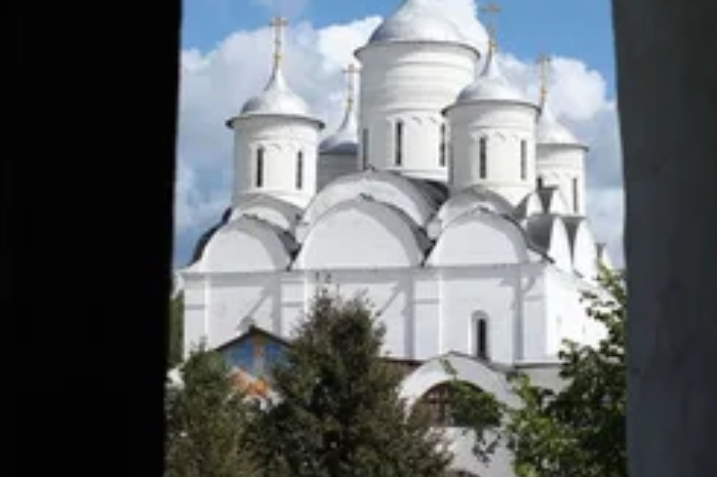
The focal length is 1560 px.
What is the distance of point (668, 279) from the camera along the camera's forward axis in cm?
329

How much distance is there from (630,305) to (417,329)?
40963mm

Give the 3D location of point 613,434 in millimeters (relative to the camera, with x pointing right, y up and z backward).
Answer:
(2735, -2104, -16877)

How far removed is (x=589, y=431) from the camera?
17262mm

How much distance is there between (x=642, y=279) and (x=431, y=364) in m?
35.8

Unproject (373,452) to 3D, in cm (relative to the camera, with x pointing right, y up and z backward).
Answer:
(24, -349, -2589)

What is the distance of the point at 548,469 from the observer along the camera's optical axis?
18568 mm

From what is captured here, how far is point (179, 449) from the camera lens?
76.6ft

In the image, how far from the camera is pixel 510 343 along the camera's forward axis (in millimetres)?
43718

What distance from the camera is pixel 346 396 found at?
26.7m

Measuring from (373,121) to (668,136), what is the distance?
45.1m

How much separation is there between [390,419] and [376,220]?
1837cm

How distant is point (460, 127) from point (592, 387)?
28196 mm

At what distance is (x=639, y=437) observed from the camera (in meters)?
3.52

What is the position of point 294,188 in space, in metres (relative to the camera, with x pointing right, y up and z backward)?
(-1.97, 1.53, -48.12)

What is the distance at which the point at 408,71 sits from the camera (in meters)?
47.6

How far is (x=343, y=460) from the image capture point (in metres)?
26.3
